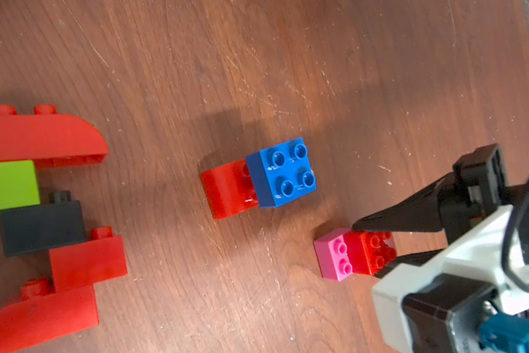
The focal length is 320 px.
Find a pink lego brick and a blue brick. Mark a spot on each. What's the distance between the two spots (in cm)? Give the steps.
Pink lego brick: pixel (330, 245), depth ≈ 25.6 cm
Blue brick: pixel (279, 165), depth ≈ 18.2 cm
Offset across the image ≈ 6.8 cm
Depth offset = 25.6 - 18.2 = 7.4 cm
Total distance = sqrt(offset across the image^2 + depth offset^2) = sqrt(6.8^2 + 7.4^2) = 10.0 cm
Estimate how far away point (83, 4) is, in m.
0.189
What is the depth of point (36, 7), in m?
0.176
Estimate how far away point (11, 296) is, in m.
0.163
